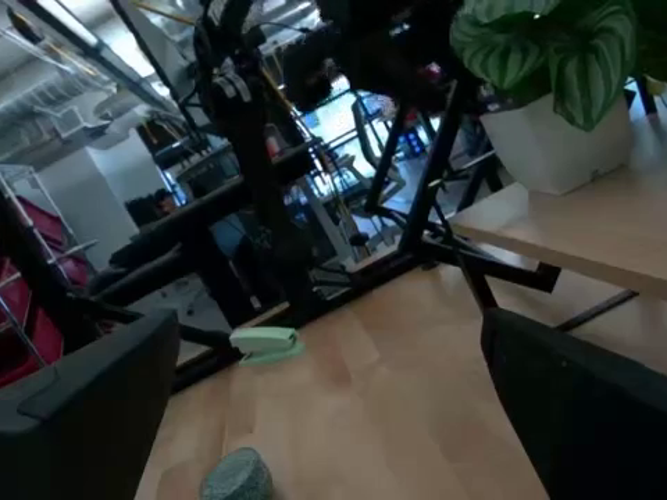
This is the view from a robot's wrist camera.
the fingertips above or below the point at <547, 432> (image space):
above
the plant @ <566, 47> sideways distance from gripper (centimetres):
15.3 right
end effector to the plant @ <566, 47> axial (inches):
7.6
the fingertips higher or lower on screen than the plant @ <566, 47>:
lower
